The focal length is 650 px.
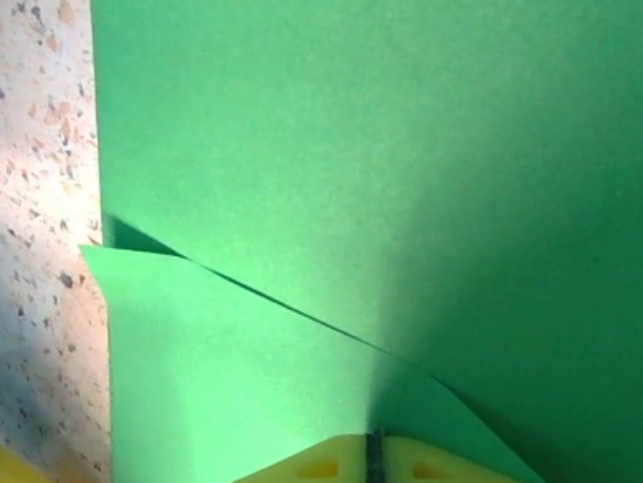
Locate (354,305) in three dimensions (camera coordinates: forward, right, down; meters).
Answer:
(0.087, 0.005, 0.008)

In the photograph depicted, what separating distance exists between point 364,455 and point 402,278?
2.3cm

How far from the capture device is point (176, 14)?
0.089 metres

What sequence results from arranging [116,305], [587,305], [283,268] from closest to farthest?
[587,305] → [283,268] → [116,305]

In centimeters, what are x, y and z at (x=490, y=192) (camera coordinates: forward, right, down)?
(7.0, 1.9, -0.5)

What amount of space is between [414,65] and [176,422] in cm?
8.3

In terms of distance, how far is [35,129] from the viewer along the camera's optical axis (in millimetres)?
117

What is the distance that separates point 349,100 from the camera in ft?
0.253

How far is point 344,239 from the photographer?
8.5 centimetres

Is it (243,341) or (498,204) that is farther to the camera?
(243,341)

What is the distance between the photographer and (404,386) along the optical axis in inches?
3.40

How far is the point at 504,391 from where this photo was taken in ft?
0.254

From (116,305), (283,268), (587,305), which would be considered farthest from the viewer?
(116,305)

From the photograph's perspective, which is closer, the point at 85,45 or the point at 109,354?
the point at 85,45

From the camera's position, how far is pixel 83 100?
4.20 inches

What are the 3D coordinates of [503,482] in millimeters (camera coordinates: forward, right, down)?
(74, 21, 28)

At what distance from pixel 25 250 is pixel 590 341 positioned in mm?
110

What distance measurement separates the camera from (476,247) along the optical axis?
0.073 m

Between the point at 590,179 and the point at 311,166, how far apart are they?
3.5 centimetres

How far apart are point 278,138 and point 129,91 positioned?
29 millimetres

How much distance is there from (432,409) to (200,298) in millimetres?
42

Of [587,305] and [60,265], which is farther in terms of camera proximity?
[60,265]

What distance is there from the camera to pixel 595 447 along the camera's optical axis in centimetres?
7.3
